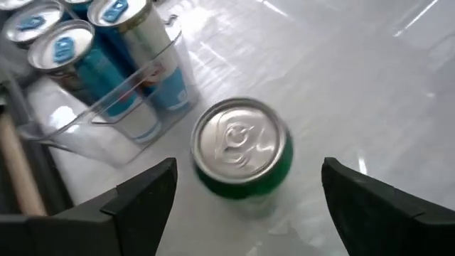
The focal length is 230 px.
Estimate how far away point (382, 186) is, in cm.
7.7
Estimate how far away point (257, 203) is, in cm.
23.4
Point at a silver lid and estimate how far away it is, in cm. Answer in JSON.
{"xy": [239, 131], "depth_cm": 14.5}
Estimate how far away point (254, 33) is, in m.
0.341
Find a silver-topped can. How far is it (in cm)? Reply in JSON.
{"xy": [33, 20], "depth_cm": 20.0}
